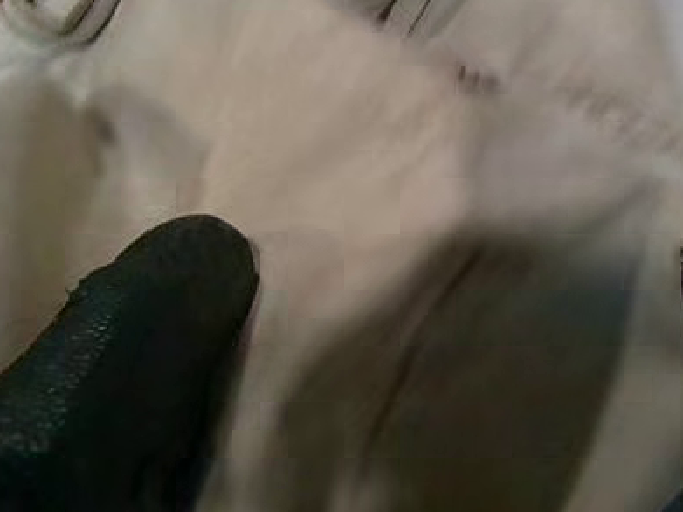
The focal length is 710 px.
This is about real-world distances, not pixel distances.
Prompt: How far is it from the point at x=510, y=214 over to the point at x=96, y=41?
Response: Around 10.9 centimeters, point to point.

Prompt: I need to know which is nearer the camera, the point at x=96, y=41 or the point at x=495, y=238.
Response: It looks like the point at x=495, y=238 is nearer.

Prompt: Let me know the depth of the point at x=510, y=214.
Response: It's 9.5 centimeters away.

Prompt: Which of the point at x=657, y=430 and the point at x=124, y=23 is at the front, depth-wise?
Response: I'd say the point at x=657, y=430.

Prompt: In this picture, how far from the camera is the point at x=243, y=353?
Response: Looks like 9.4 centimeters.

